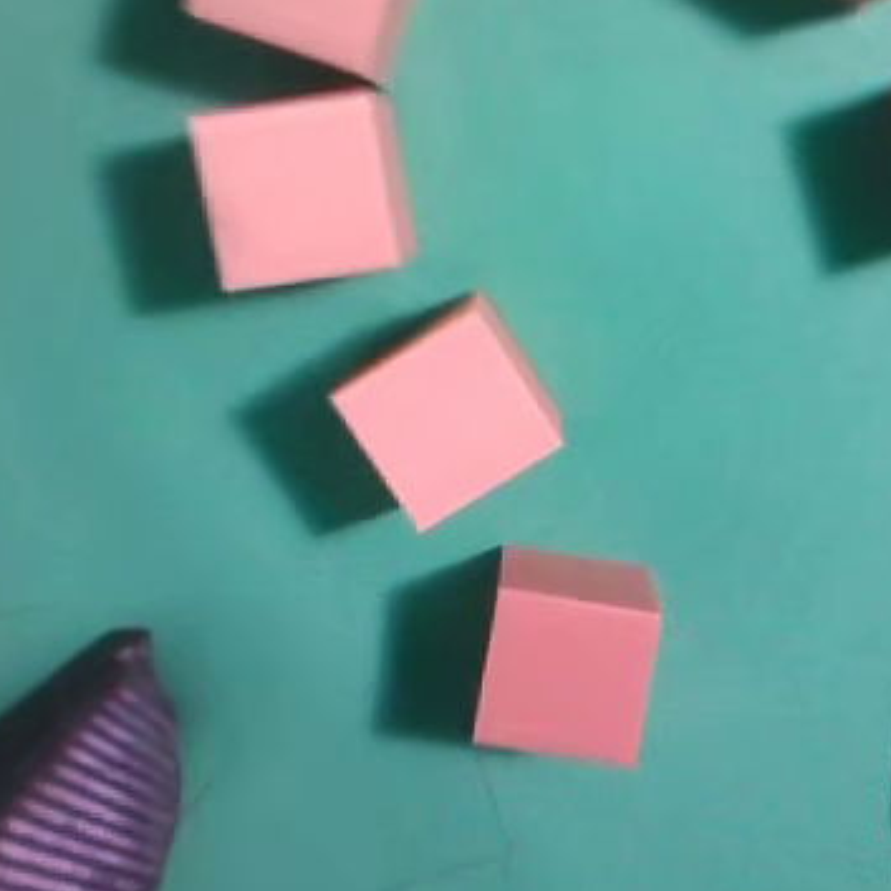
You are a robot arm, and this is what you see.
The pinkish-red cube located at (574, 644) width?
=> 2.9 cm
